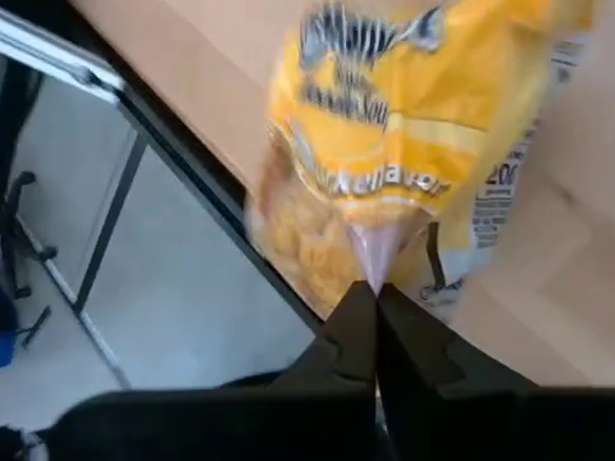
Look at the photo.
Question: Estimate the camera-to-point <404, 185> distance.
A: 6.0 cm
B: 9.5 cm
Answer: B

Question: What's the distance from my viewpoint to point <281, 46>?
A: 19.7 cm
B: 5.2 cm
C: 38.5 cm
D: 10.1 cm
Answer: A

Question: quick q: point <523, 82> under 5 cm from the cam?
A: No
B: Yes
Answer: A

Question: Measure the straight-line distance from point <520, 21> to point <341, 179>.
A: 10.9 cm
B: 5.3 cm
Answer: B

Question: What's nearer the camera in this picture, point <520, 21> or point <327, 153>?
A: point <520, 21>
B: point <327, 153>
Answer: A

